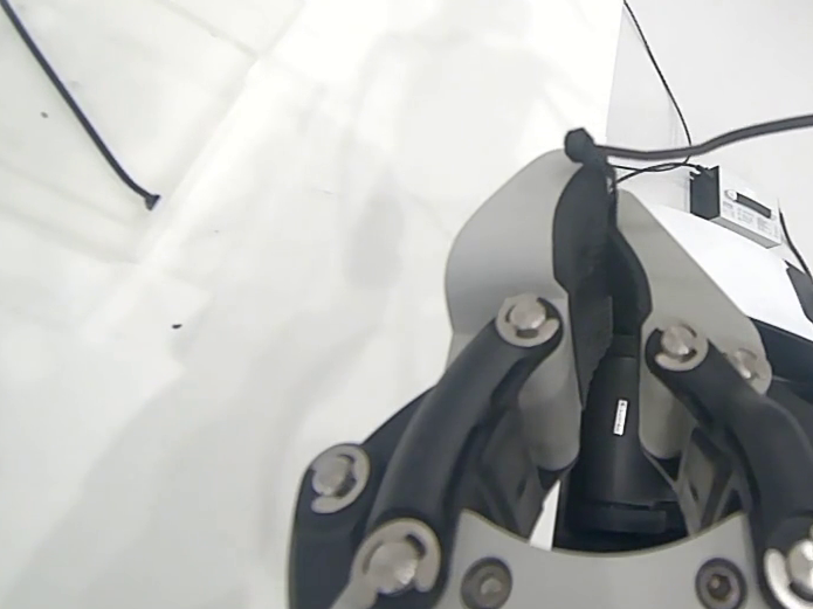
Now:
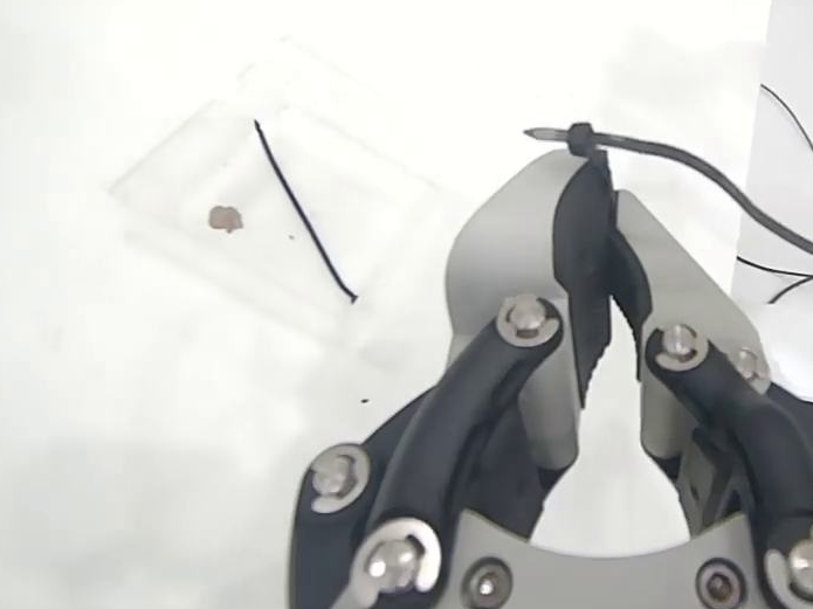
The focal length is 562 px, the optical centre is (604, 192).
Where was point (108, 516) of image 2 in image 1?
out of view
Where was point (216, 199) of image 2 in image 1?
out of view
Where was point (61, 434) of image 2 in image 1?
out of view
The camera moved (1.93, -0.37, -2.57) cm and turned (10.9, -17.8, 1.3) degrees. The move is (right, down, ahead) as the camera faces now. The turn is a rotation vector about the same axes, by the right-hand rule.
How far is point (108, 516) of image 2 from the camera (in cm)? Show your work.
In image 1: out of view, so can't triangulate
Depth ≈ 17.3 cm
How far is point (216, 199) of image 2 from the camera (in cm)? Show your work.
In image 1: out of view, so can't triangulate
Depth ≈ 23.4 cm
